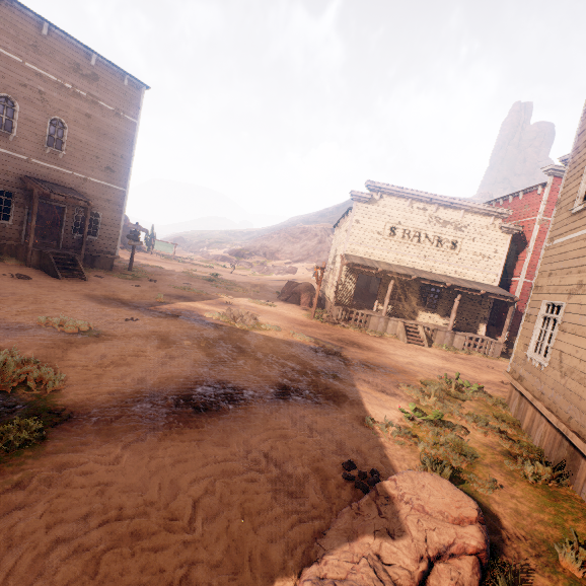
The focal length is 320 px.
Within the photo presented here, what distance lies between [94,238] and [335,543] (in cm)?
1996

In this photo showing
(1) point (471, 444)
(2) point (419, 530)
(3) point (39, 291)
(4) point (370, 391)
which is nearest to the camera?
(2) point (419, 530)

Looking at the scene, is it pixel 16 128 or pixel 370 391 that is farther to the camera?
pixel 16 128

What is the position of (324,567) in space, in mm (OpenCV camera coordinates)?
(309, 2699, 3167)

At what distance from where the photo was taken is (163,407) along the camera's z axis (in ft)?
18.4

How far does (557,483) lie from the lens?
580 cm

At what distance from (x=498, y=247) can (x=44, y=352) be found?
23308 mm

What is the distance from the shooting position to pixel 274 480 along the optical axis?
172 inches

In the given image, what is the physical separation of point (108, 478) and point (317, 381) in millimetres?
5614

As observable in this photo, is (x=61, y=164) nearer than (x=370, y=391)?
No

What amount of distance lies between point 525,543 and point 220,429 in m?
4.46

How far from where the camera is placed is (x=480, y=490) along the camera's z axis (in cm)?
516

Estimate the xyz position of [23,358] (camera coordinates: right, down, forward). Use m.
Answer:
(-5.20, 1.27, 6.17)

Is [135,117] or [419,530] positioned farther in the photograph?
[135,117]

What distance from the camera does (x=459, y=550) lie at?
3.54 meters

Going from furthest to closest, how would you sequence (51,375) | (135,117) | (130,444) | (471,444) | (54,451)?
(135,117) > (471,444) > (51,375) > (130,444) > (54,451)

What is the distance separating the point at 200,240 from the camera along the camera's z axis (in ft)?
235

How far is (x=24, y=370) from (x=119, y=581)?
4527mm

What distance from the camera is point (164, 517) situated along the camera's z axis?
3387 millimetres

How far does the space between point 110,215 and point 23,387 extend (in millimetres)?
16367

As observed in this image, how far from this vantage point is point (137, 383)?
6.27m

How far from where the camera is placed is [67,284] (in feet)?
44.3

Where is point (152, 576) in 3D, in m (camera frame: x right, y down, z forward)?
(-1.22, 2.46, 2.77)
